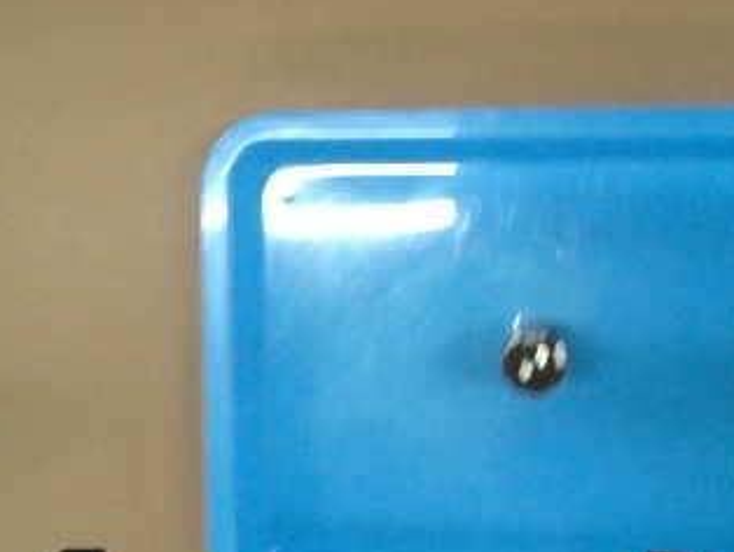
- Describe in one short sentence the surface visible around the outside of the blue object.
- It is a plain tan or brown surface.
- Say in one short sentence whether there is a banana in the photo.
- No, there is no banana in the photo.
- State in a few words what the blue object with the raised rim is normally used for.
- Holding or carrying items
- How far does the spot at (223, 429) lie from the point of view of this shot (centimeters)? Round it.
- 47 cm.
